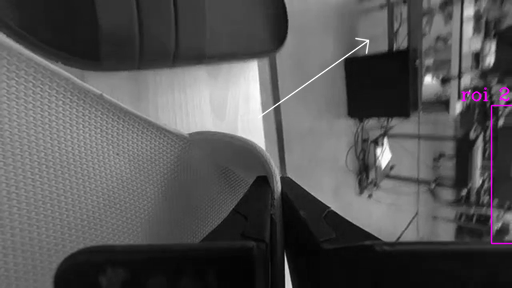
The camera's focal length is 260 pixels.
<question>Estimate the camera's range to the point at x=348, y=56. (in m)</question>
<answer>2.58 m</answer>
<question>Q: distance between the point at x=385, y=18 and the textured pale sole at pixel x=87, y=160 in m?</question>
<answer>3.78 m</answer>
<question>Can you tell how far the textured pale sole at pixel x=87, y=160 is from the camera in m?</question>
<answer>0.11 m</answer>
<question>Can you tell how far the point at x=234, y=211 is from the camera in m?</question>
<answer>0.07 m</answer>
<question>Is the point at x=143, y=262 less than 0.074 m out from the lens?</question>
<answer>yes</answer>
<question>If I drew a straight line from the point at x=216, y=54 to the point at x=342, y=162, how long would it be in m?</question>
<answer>2.57 m</answer>
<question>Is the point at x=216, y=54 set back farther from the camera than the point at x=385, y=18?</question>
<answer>no</answer>
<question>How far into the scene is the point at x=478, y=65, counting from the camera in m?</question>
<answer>2.34 m</answer>
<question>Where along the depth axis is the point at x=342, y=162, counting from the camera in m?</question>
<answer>2.61 m</answer>
